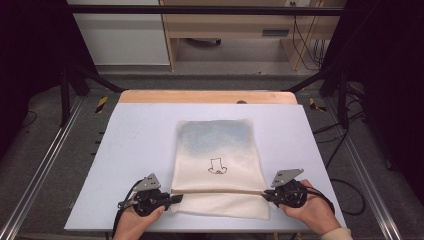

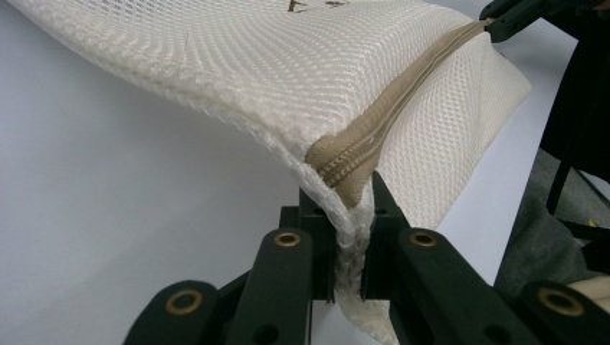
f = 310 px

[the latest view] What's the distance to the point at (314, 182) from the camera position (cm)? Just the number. 8.0
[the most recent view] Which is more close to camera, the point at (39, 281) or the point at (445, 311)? point at (445, 311)
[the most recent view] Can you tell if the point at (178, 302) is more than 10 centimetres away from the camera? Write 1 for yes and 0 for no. 0
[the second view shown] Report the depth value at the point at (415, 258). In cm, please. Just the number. 6.2
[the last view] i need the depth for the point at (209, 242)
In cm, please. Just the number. 12.9
